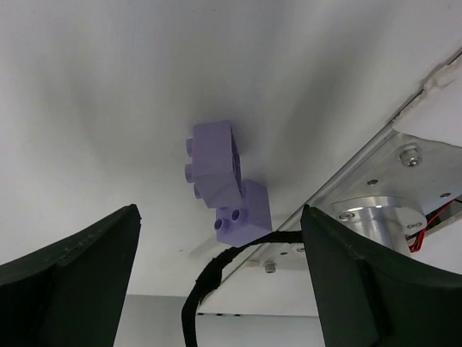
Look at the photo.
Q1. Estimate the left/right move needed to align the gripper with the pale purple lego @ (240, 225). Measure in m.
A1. 0.010 m to the right.

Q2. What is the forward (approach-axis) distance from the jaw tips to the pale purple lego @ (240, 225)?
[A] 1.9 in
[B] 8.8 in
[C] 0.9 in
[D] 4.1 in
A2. [C]

